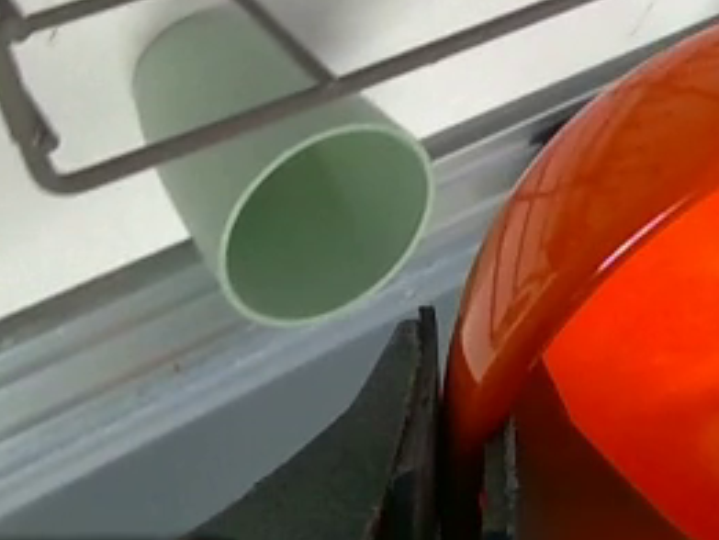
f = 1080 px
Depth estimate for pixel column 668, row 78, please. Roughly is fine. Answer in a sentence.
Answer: From the viewpoint of this photo, pixel column 668, row 78 is 5 in away.
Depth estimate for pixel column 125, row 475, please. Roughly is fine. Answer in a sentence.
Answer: From the viewpoint of this photo, pixel column 125, row 475 is 21 in away.
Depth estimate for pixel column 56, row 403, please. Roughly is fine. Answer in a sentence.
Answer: From the viewpoint of this photo, pixel column 56, row 403 is 19 in away.
